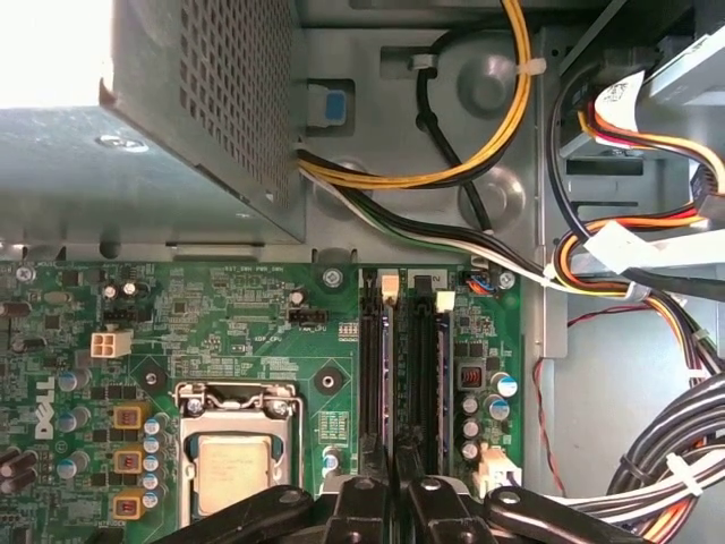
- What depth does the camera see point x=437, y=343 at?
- 7 inches
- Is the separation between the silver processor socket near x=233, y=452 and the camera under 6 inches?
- no
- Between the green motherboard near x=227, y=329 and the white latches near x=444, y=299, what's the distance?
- 4 inches
